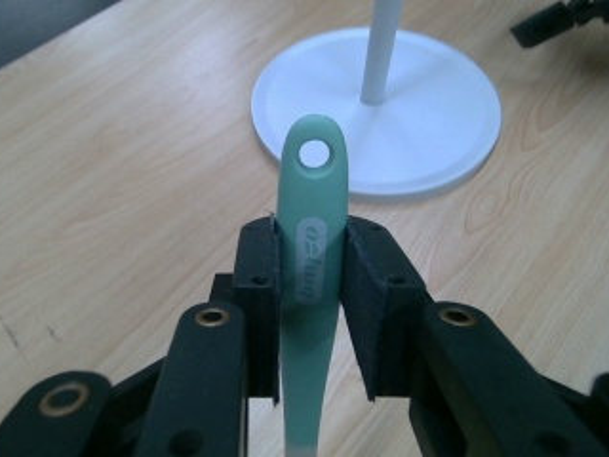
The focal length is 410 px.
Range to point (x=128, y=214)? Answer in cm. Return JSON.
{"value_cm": 30.9}
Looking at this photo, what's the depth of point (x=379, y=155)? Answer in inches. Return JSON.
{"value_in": 12.9}
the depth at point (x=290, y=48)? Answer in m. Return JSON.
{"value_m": 0.401}
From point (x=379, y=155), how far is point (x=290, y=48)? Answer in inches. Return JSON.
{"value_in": 6.2}
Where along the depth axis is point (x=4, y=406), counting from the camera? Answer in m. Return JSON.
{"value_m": 0.233}
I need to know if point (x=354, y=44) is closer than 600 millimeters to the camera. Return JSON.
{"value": true}
